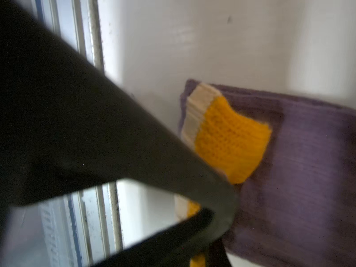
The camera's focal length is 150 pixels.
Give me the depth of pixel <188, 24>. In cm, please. Depth: 8.8 cm.
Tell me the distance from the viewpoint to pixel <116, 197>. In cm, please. Around 14.9 cm.
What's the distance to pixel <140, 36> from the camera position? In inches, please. It's about 4.2 in away.
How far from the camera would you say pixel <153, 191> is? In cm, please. Looks like 12.4 cm.
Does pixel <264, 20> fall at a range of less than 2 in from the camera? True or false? False.
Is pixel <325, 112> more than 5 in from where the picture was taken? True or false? False.
